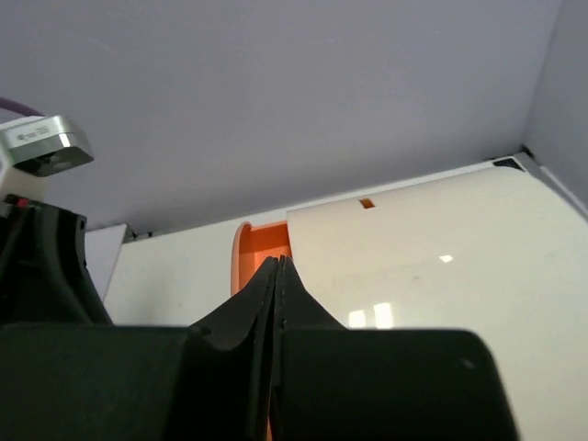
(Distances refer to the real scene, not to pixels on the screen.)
Next, the distance between pixel (342, 320) and pixel (530, 16). Answer: It comes to 54.9 centimetres.
Is pixel (530, 16) set back farther from the camera than pixel (62, 206)? Reply YES or NO. Answer: NO.
Find the depth of pixel (342, 320). Answer: About 18.3 centimetres.
Compared with pixel (505, 248), is pixel (237, 154) farther from the camera? Reply YES or NO. Answer: YES.
Give the depth of pixel (80, 280) relative to the camera. Answer: The depth is 26.1 centimetres.
Depth reading at pixel (124, 294)? Answer: 56.4 centimetres or so.
